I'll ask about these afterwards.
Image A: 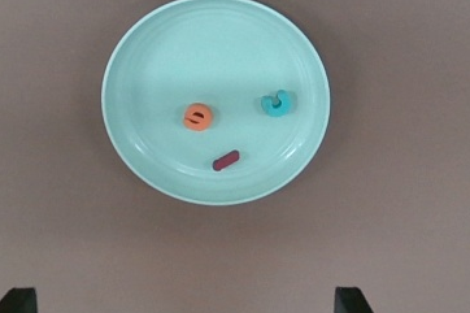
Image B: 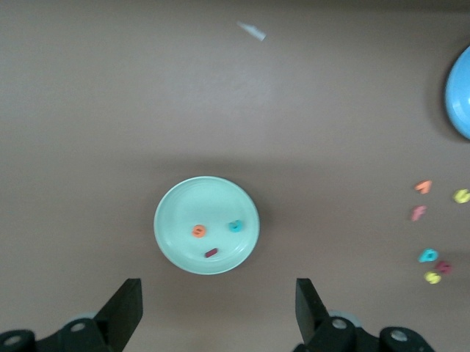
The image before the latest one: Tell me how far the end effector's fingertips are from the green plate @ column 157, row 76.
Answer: The fingertips are 30.1 cm from the green plate @ column 157, row 76.
